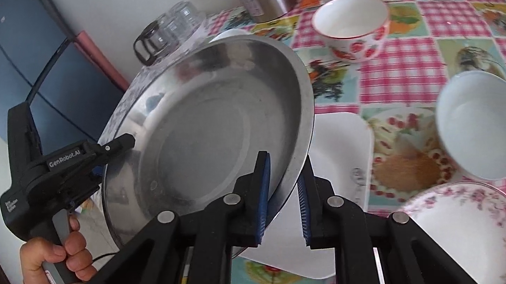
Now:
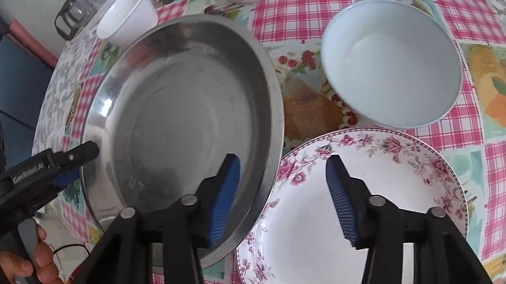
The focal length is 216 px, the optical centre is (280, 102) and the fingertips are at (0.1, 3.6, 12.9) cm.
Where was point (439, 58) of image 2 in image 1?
out of view
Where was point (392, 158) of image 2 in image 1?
[476, 206]
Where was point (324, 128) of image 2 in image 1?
[426, 182]
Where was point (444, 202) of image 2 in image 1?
out of view
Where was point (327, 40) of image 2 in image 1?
[439, 109]
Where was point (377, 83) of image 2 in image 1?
[470, 143]
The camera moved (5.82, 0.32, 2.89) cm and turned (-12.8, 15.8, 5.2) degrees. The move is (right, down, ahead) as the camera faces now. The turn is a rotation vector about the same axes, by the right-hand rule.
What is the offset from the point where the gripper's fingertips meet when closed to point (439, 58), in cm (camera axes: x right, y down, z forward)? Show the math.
In image 1: out of view, so can't triangulate
Depth: about 14.0 cm
Right of the camera: about 13.0 cm
Down from the camera: about -3.6 cm
Offset = (right, down, depth) - fingertips = (13.0, -3.6, 14.0) - (0.1, 3.6, 12.9) = (12.9, -7.2, 1.1) cm
Between the fingers? no
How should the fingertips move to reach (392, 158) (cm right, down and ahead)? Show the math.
In image 1: (476, 206)
Lens distortion: too large to triangulate
Depth: about 14.9 cm
Right of the camera: about 8.7 cm
Down from the camera: about 4.4 cm
Offset = (right, down, depth) - fingertips = (8.7, 4.4, 14.9) - (0.1, 3.6, 12.9) = (8.6, 0.8, 2.0) cm
Between the fingers? no
